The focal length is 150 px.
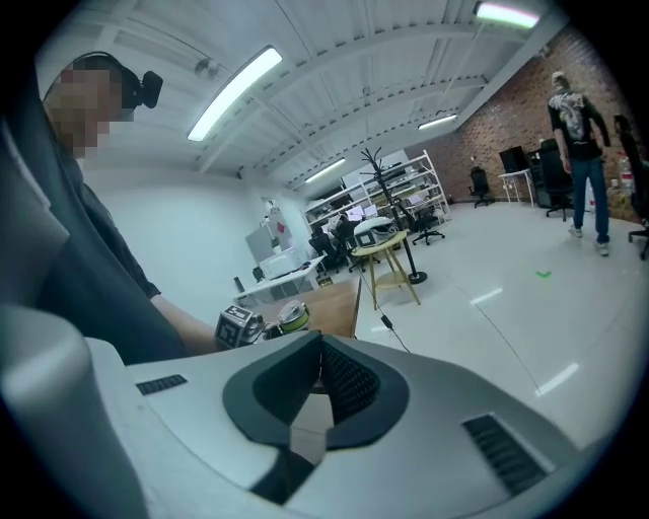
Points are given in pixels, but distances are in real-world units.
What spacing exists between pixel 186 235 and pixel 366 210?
3.42m

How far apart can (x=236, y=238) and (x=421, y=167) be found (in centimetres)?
490.1

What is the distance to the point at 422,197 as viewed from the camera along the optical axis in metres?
3.46

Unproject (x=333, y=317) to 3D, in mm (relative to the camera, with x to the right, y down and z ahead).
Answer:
(38, 223, 551)

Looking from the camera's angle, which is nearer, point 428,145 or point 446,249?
point 446,249

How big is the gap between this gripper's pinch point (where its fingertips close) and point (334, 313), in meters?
0.50

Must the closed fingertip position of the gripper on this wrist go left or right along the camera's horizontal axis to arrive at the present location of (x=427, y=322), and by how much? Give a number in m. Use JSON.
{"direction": "right", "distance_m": 0.938}

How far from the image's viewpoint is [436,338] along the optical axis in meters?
0.97

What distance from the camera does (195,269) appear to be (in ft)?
4.95

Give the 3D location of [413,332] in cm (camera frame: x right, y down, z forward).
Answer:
(77.9, 64.6, 113.5)

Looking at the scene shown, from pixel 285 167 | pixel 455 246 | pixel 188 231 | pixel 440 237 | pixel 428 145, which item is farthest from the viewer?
pixel 428 145

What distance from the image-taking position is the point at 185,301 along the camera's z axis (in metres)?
1.29

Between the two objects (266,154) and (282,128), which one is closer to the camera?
(282,128)

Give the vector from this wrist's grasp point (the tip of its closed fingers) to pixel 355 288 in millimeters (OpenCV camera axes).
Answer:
(159, 88, 594)

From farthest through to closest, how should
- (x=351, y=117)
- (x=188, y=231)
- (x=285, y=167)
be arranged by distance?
(x=285, y=167)
(x=351, y=117)
(x=188, y=231)

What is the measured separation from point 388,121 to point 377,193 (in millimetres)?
1874

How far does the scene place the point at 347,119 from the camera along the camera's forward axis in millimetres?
2326

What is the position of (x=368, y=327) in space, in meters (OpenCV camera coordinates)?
(0.463, 0.707, 1.441)

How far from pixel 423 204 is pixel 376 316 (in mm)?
3208

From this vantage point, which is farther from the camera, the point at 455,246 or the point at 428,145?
the point at 428,145

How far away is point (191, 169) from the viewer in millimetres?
1693

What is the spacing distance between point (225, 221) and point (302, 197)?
3107 millimetres

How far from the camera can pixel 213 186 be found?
6.669ft

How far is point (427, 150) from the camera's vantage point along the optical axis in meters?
4.34

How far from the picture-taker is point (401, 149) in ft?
12.42

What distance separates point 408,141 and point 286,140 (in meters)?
3.66

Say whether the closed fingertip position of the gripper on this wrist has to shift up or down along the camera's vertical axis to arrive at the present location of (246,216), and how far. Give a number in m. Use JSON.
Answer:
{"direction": "up", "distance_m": 0.805}
